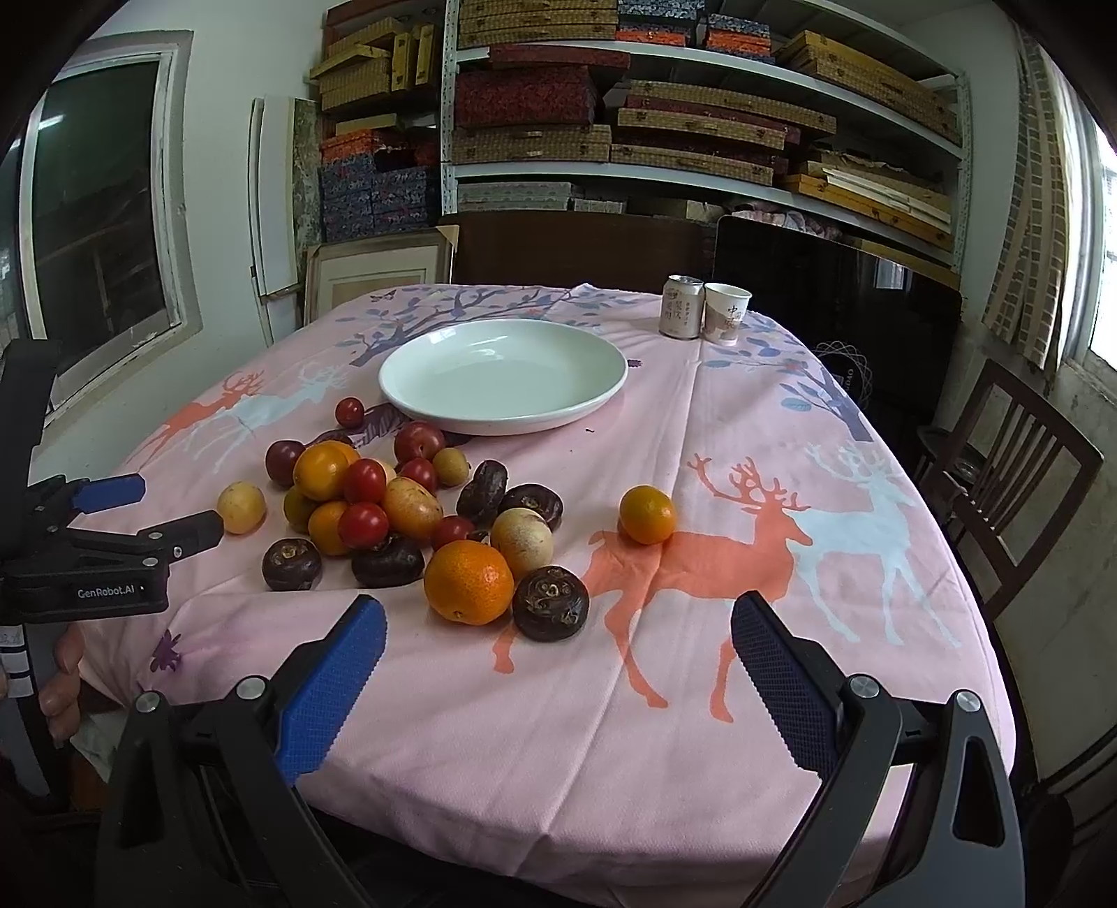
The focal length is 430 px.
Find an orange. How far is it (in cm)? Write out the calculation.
Position in the image: (467, 581)
Endpoints: (425, 571), (513, 593)
Size in the image = √((513 - 425)² + (593 - 571)²) = 91 px
True size ≈ 4.6 cm
Depth = focal length · true size / size in the image = 430 · 4.6 / 91 = 21.7 cm
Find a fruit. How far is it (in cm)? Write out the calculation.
Position in the image: (646, 508)
Endpoints: (647, 485), (647, 544)
Size in the image = 544 - 485 = 59 px
True size ≈ 3.8 cm
Depth = focal length · true size / size in the image = 430 · 3.8 / 59 = 27.7 cm
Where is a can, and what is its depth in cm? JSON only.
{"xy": [681, 316], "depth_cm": 59.3}
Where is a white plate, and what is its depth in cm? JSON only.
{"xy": [498, 376], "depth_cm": 46.2}
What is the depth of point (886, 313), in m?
1.052
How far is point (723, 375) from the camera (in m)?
0.492
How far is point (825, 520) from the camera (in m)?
0.292
